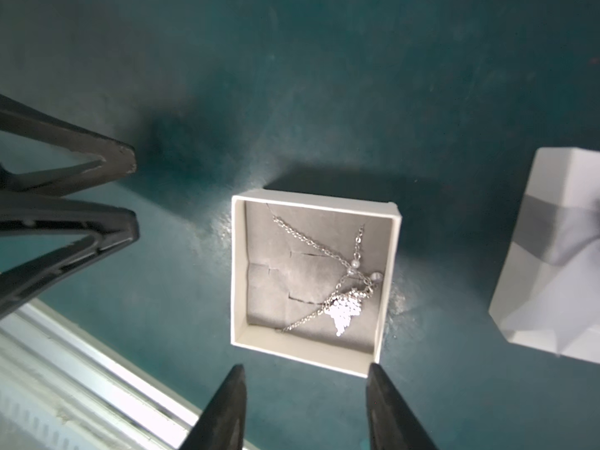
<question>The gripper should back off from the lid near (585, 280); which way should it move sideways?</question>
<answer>left</answer>
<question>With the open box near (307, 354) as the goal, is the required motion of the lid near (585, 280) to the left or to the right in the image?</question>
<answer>left</answer>
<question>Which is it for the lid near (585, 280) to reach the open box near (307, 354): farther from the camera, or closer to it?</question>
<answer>farther</answer>
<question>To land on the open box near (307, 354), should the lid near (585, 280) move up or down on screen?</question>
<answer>down</answer>
